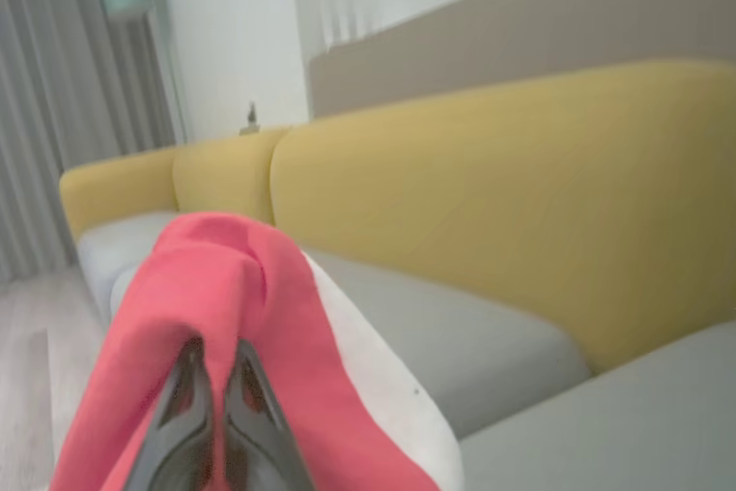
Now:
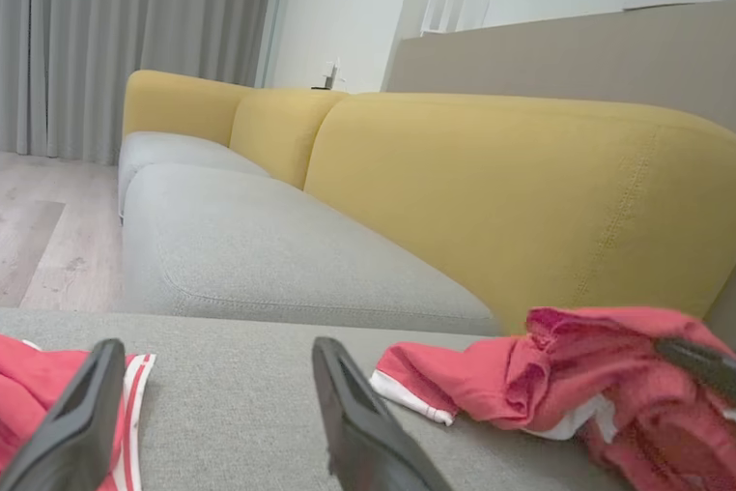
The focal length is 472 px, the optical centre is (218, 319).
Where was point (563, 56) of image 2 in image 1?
[491, 31]
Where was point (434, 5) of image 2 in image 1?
[329, 17]
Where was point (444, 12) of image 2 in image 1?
[342, 20]
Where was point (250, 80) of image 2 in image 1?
[169, 136]
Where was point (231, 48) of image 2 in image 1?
[140, 115]
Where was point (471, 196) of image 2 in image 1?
[477, 211]
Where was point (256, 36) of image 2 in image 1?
[159, 94]
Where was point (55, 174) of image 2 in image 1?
[22, 299]
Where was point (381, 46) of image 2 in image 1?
[292, 71]
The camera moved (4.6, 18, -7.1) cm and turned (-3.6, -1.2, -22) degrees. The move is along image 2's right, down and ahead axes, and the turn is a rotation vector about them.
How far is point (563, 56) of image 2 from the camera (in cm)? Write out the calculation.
In image 1: (491, 31)
Lens distortion: too large to triangulate
Depth ~ 105.0 cm
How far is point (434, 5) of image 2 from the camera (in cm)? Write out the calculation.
In image 1: (329, 17)
Lens distortion: too large to triangulate
Depth ~ 165.8 cm
